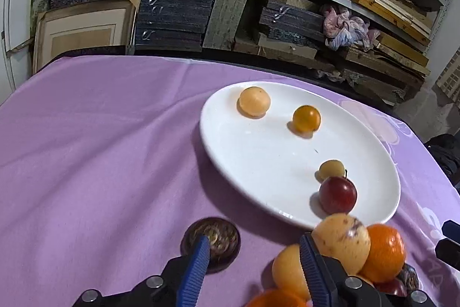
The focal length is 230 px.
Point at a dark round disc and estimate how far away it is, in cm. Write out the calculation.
Pixel: (221, 233)
Edges: (190, 226), (234, 259)
Apparent size = √((234 - 190)² + (259 - 226)²) = 55 px
Actual size ≈ 4.0 cm
Distance = focal length · actual size / apparent size = 230 · 4.0 / 55 = 16.7 cm
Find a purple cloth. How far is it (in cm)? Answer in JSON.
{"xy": [82, 184], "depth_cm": 17.6}
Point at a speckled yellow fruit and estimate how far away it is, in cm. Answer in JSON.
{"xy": [342, 238], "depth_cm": 13.6}
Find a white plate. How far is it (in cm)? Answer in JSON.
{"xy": [267, 162], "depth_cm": 25.7}
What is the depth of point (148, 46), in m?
1.017
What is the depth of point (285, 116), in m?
0.332
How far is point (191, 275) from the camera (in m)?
0.084
